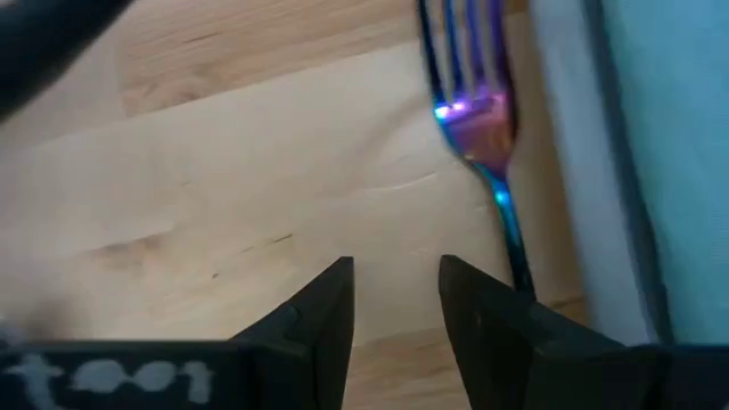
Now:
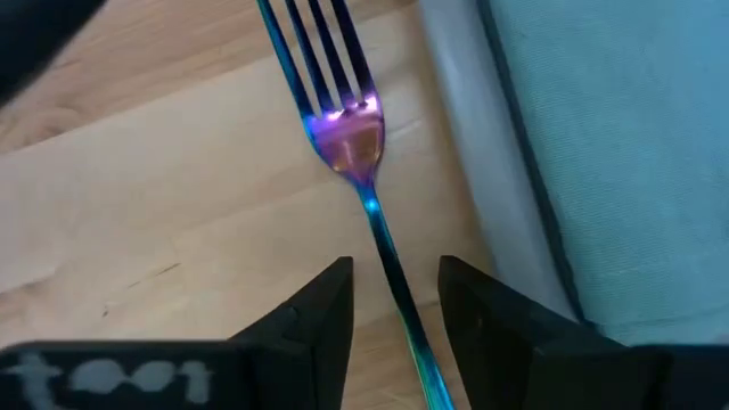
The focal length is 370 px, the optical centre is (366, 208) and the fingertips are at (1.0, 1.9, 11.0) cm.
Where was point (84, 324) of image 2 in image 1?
[193, 283]
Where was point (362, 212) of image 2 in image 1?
[490, 203]
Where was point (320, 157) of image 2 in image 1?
[451, 146]
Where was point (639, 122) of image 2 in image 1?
out of view
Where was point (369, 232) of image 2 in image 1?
[493, 225]
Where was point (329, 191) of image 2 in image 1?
[456, 181]
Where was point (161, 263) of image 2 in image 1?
[276, 232]
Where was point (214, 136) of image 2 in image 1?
[344, 114]
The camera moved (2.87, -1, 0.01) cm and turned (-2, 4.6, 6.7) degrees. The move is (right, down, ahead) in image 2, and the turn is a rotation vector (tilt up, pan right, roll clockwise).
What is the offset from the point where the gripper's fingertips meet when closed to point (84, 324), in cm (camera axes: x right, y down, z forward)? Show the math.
Same point in image 1: (193, 283)
Lens distortion: small
Corrected for the turn = (193, 283) rotated by (2, -4.6, -6.7) degrees = (167, 294)
Disparity in x = 167 - 84 = 83 px
Pixels from centre = 167 - 366 = -199 px
Depth = (focal length * move right - pixels from centre * move ahead) / disparity = (370 * 2.87 - (-199) * 0.01) / 83 = (1061.9 - (-1.99)) / 83 = 1063.89 / 83 = 12.8 cm
Right of the camera = (x - centre x) * depth / focal length = (84 - 366) * 12.8 / 370 = -9.8 cm
Down from the camera = (y - centre y) * depth / focal length = (324 - 208) * 12.8 / 370 = 4.0 cm
From the fingertips = (right, down, depth) - fingertips = (-9.8, 4.0, 12.8) - (1.0, 1.9, 11.0) = (-10.8, 2.1, 1.8) cm
Between the fingers? no
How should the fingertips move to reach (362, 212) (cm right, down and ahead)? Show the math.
Same point in image 1: (490, 203)
Lens distortion: small
Corrected for the turn = (490, 203) rotated by (2, -4.6, -6.7) degrees = (456, 178)
Disparity in x = 456 - 362 = 94 px
Pixels from centre = 456 - 366 = 90 px
Depth = (focal length * move right - pixels from centre * move ahead) / disparity = (370 * 2.87 - 90 * 0.01) / 94 = (1061.9 - 0.9) / 94 = 1061 / 94 = 11.3 cm
Right of the camera = (x - centre x) * depth / focal length = (362 - 366) * 11.3 / 370 = -0.1 cm
Down from the camera = (y - centre y) * depth / focal length = (212 - 208) * 11.3 / 370 = 0.1 cm
From the fingertips = (right, down, depth) - fingertips = (-0.1, 0.1, 11.3) - (1.0, 1.9, 11.0) = (-1.1, -1.8, 0.3) cm
Between the fingers? maybe
